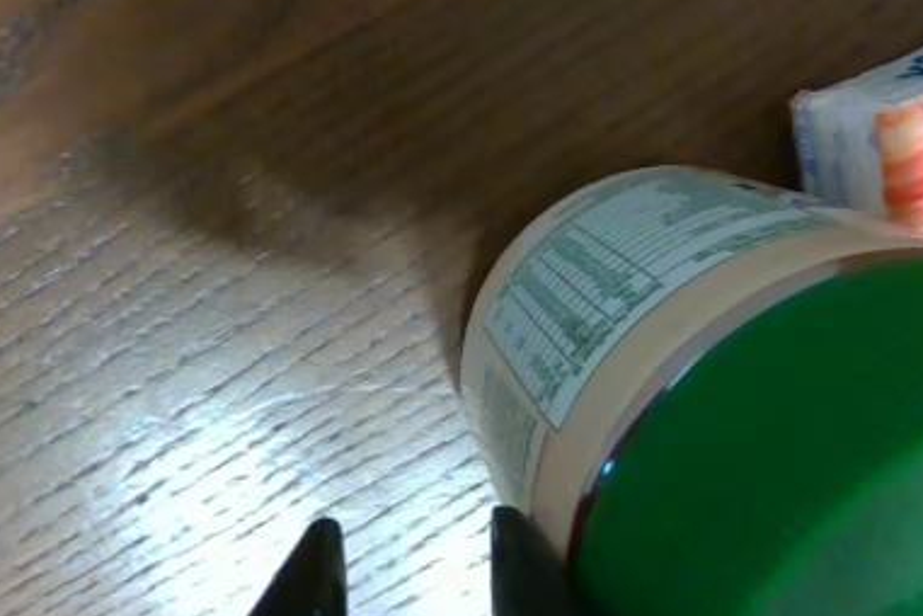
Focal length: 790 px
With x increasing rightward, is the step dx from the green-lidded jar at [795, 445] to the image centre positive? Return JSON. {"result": "no"}
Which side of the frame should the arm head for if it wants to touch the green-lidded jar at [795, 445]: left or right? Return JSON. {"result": "right"}
